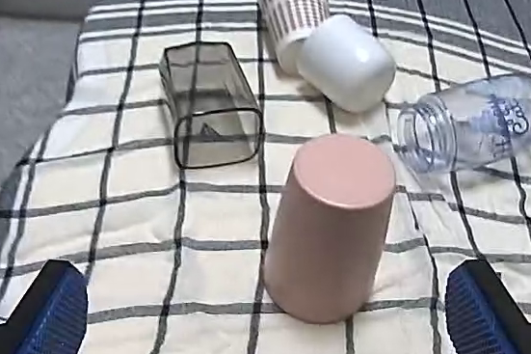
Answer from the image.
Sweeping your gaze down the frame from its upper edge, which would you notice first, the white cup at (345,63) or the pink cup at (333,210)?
the white cup
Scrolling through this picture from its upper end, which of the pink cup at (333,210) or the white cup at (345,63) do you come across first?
the white cup
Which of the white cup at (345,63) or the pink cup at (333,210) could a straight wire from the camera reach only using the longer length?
the white cup
